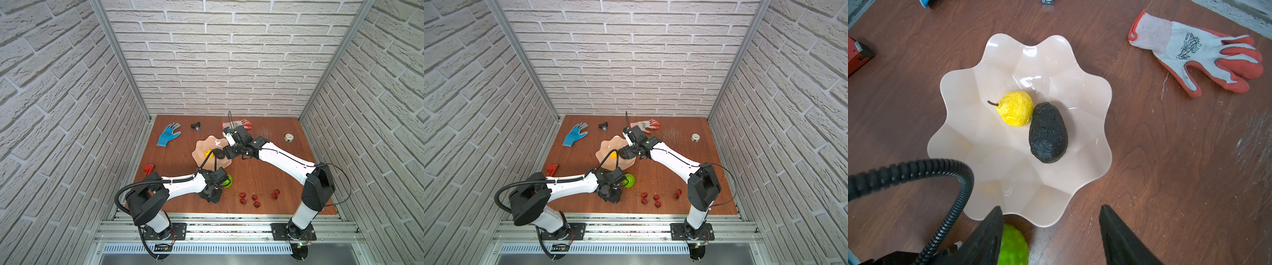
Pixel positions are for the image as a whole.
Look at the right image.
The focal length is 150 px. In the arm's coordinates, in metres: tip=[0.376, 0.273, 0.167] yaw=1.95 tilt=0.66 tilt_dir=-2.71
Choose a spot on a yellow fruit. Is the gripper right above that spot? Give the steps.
Yellow fruit: pixel (1016, 111)
Spot straight below the gripper: (1054, 183)
Error right in the image ≈ -0.055 m
Error up in the image ≈ 0.098 m
Image right, in the arm's axes = (cos(yaw), sin(yaw)) = (cos(1.95), sin(1.95)) = (-0.370, 0.929)
Image up, in the arm's axes = (-sin(yaw), cos(yaw)) = (-0.929, -0.370)
Move = error right × image right + error up × image up = -0.055 × (-0.370, 0.929) + 0.098 × (-0.929, -0.370) = (-0.071, -0.087) m
Goal = tip + move = (0.376, 0.273) + (-0.071, -0.087) = (0.305, 0.186) m
Distance to move = √((-0.071)² + (-0.087)²) = 0.112 m
Lined up (within 0.02 m)? 0.112 ≥ 0.02, so no
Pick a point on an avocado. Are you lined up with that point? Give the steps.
Avocado: pixel (1048, 133)
Spot straight below the gripper: (1054, 183)
Error right in the image ≈ -0.007 m
Error up in the image ≈ 0.065 m
Image right, in the arm's axes = (cos(yaw), sin(yaw)) = (cos(1.95), sin(1.95)) = (-0.370, 0.929)
Image up, in the arm's axes = (-sin(yaw), cos(yaw)) = (-0.929, -0.370)
Move = error right × image right + error up × image up = -0.007 × (-0.370, 0.929) + 0.065 × (-0.929, -0.370) = (-0.058, -0.031) m
Goal = tip + move = (0.376, 0.273) + (-0.058, -0.031) = (0.318, 0.242) m
Distance to move = √((-0.058)² + (-0.031)²) = 0.066 m
Lined up (within 0.02 m)? 0.066 ≥ 0.02, so no
